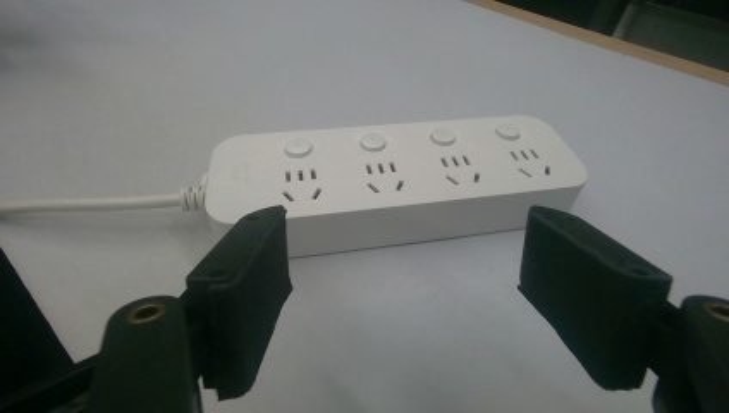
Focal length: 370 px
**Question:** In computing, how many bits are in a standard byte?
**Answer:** Eight bits

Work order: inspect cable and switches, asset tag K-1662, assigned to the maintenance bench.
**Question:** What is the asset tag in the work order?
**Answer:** The asset tag is K-1662.

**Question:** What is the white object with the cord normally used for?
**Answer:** Plugging in electrical devices

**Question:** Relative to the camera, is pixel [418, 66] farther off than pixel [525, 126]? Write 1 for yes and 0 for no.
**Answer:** 1

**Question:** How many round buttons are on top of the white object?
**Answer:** Four buttons

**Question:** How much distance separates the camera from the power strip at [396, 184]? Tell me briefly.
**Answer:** Close to 18.5 centimeters.

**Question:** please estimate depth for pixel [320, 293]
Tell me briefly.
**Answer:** 17.9 centimeters from the camera.

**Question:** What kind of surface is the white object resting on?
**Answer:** It is resting on a smooth, pale tabletop.

